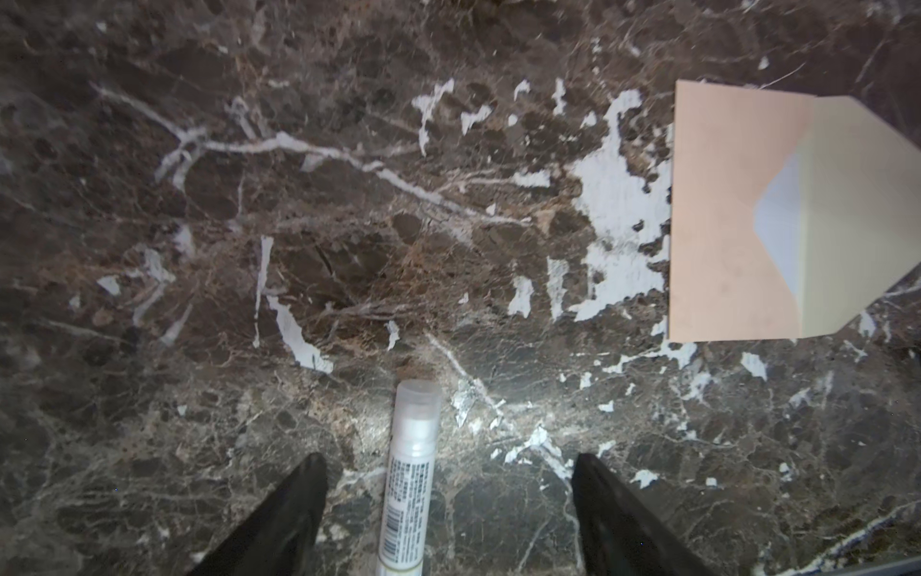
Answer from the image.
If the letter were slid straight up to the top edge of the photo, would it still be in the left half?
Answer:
No.
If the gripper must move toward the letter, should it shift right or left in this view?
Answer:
Right.
